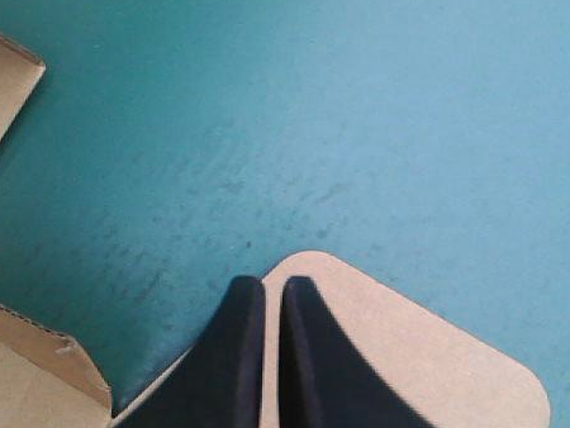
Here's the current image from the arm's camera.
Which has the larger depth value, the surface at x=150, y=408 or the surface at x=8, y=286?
The surface at x=8, y=286

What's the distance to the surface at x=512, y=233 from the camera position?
27.4 centimeters

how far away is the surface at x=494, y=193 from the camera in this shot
27.5 centimeters

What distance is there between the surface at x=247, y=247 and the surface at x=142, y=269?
4.5 centimeters

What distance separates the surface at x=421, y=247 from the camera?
27.2 centimeters

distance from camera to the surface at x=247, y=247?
26.8 centimeters

